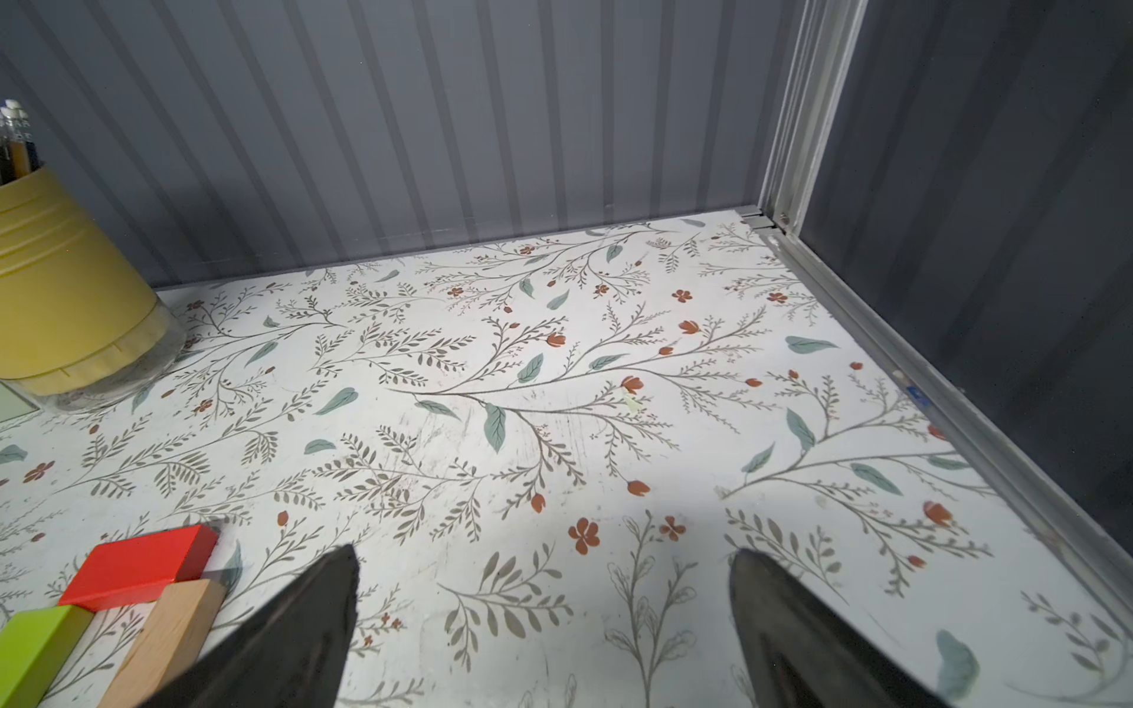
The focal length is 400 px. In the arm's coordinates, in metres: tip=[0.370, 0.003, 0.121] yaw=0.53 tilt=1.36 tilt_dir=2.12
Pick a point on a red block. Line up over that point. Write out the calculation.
Red block: at (127, 571)
Going straight down, the gripper lands at: (576, 698)
Error right in the image ~ -0.234 m
Error up in the image ~ 0.049 m
Image right, in the arm's axes = (cos(yaw), sin(yaw)) = (cos(0.53), sin(0.53)) = (0.863, 0.506)
Image up, in the arm's axes = (-sin(yaw), cos(yaw)) = (-0.506, 0.863)
Move = error right * image right + error up * image up = -0.234 * (0.863, 0.506) + 0.049 * (-0.506, 0.863) = (-0.227, -0.076) m
New position = tip + move = (0.370, 0.003) + (-0.227, -0.076) = (0.143, -0.073) m
Length of the move = sqrt((-0.227)**2 + (-0.076)**2) = 0.239 m
Lined up to begin with (within 0.02 m)? 0.239 >= 0.02, so no
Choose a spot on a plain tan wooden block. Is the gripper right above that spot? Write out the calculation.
Plain tan wooden block: at (167, 645)
Going straight down, the gripper lands at: (576, 698)
Error right in the image ~ -0.187 m
Error up in the image ~ 0.018 m
Image right, in the arm's axes = (cos(yaw), sin(yaw)) = (cos(0.53), sin(0.53)) = (0.863, 0.506)
Image up, in the arm's axes = (-sin(yaw), cos(yaw)) = (-0.506, 0.863)
Move = error right * image right + error up * image up = -0.187 * (0.863, 0.506) + 0.018 * (-0.506, 0.863) = (-0.170, -0.079) m
New position = tip + move = (0.370, 0.003) + (-0.170, -0.079) = (0.200, -0.076) m
Length of the move = sqrt((-0.170)**2 + (-0.079)**2) = 0.187 m
Lined up (within 0.02 m)? 0.187 >= 0.02, so no
